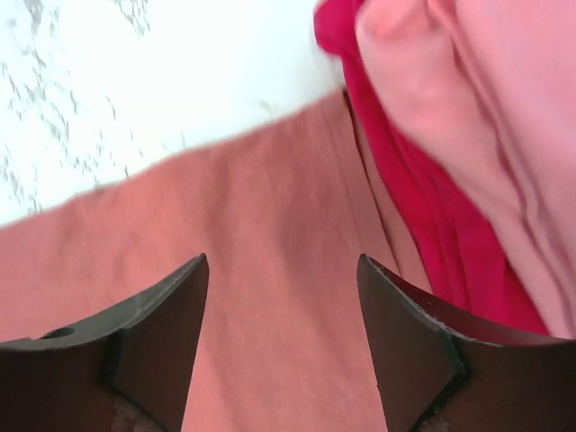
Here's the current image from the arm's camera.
Question: The spot at (347, 187): how much farther than the spot at (112, 413)? Round it. Don't use digits.
Answer: fourteen centimetres

Question: The spot at (432, 222): how much farther than the spot at (569, 326)? Round it. Don't use digits.
Answer: five centimetres

Question: The spot at (172, 31): how much farther than the spot at (425, 127)? Round it. Don't use digits.
Answer: ten centimetres

Question: Estimate depth: the spot at (437, 114). Round it. Don't use digits.
Answer: fourteen centimetres

Question: Could you tell me how far apart the spot at (172, 31) and the spot at (569, 326) really are? Round it. Don't use digits.
Answer: twenty-seven centimetres

